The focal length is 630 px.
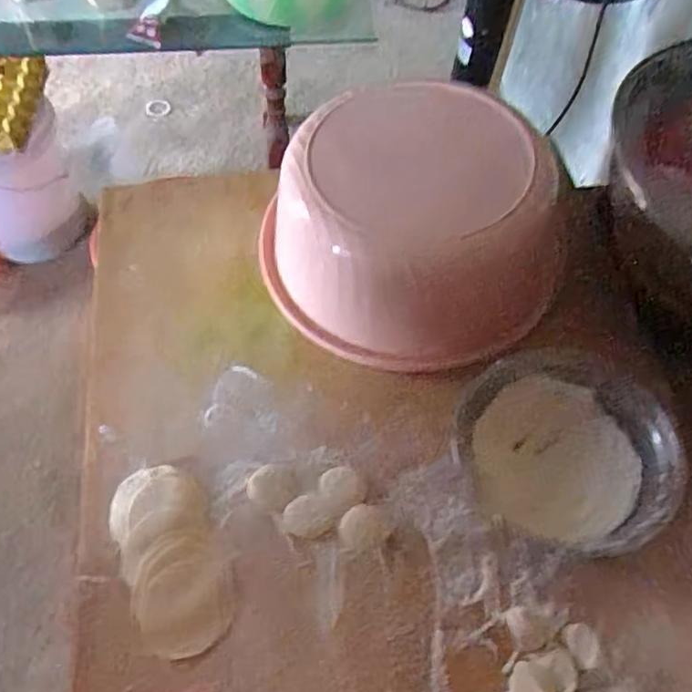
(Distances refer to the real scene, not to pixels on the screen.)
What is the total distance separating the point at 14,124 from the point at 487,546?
1358 millimetres

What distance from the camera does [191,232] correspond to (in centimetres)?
75.6

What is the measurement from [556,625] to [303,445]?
265 millimetres

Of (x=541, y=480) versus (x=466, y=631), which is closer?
(x=466, y=631)

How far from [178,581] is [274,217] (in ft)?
1.260

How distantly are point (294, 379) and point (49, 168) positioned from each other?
101.7 cm

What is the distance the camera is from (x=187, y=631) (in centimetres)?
49.5

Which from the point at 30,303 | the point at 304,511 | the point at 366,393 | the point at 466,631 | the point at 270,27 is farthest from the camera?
the point at 30,303

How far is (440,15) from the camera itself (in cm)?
251.9

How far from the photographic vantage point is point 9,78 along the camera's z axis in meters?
1.407

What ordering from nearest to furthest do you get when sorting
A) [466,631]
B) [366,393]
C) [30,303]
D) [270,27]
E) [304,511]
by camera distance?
[466,631] → [304,511] → [366,393] → [270,27] → [30,303]

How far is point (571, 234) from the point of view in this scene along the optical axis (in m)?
0.618

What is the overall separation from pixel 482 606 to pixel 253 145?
1.751 m

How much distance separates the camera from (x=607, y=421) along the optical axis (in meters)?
0.571

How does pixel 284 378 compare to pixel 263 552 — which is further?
pixel 284 378

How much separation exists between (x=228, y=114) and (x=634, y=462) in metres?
1.763

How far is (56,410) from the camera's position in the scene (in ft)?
4.692

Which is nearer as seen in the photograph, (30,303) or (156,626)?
(156,626)

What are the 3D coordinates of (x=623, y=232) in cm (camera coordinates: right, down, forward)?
(26.3, -10.7, 60.6)

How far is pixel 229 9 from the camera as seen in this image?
4.210 ft

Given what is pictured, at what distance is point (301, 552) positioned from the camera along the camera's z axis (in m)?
0.535

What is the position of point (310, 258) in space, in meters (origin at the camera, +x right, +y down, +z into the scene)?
(-0.036, -0.088, 0.650)

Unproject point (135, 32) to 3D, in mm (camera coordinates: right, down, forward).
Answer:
(-378, -560, 1168)
